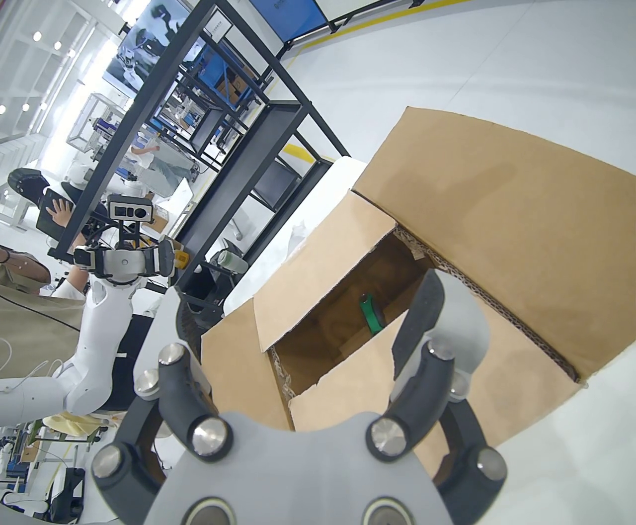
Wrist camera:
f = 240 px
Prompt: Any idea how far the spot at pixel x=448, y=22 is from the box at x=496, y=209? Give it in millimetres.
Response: 2356

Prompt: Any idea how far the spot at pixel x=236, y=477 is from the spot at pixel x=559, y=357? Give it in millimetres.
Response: 204

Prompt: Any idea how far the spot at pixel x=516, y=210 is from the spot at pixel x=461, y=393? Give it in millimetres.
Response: 179

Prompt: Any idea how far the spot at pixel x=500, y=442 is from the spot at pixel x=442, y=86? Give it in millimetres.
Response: 1779

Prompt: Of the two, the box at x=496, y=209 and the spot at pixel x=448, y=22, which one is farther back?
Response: spot at pixel x=448, y=22

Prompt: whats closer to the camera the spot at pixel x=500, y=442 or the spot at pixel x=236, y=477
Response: spot at pixel x=236, y=477

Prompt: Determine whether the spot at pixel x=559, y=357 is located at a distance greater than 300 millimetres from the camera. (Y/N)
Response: N.

